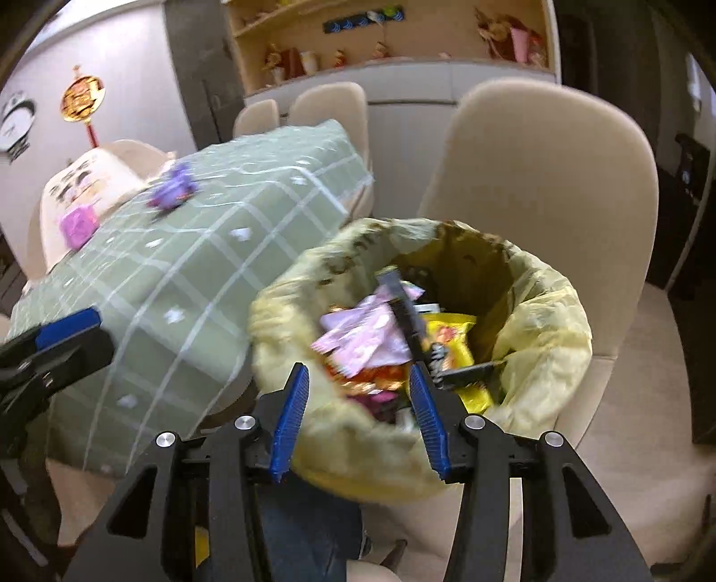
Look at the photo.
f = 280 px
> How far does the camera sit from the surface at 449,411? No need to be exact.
Somewhere near 8 cm.
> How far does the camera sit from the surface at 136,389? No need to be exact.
Somewhere near 17 cm.
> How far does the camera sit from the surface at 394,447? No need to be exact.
Somewhere near 13 cm.
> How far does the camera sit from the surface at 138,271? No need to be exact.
Somewhere near 19 cm.
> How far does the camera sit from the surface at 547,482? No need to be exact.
Somewhere near 5 cm.
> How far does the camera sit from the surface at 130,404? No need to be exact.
Somewhere near 17 cm.
